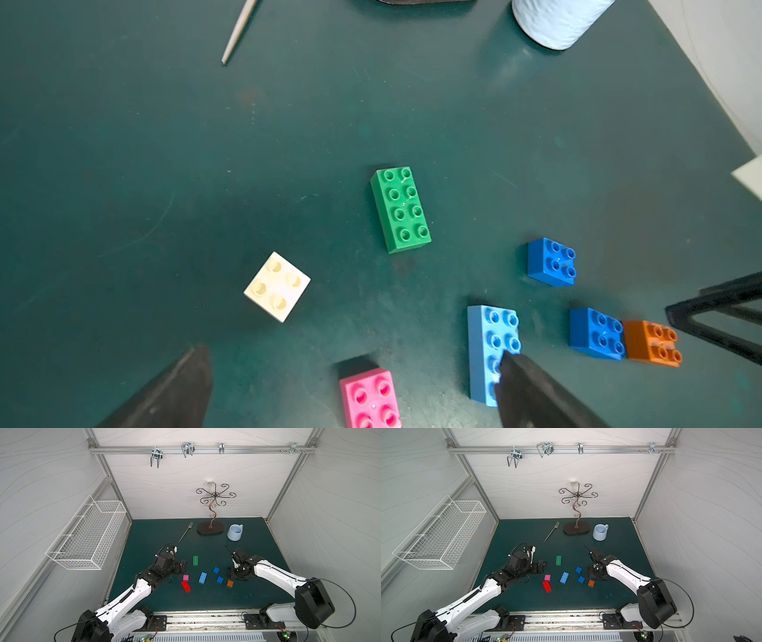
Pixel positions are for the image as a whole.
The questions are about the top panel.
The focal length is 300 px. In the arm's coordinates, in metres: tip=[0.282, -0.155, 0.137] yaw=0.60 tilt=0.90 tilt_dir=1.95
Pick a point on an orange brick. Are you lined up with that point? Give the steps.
Orange brick: pixel (651, 342)
Spot straight below the gripper: (306, 354)
Error right in the image ≈ 0.288 m
Error up in the image ≈ 0.005 m
Image right, in the arm's axes = (cos(yaw), sin(yaw)) = (cos(0.60), sin(0.60)) = (0.825, 0.565)
Image up, in the arm's axes = (-sin(yaw), cos(yaw)) = (-0.565, 0.825)
Move = error right × image right + error up × image up = 0.288 × (0.825, 0.565) + 0.005 × (-0.565, 0.825) = (0.235, 0.167) m
Target = tip + move = (0.282, -0.155) + (0.235, 0.167) = (0.517, 0.012) m
Distance to move = √(0.235² + 0.167²) = 0.288 m
Lined up (within 0.02 m)? 0.288 ≥ 0.02, so no
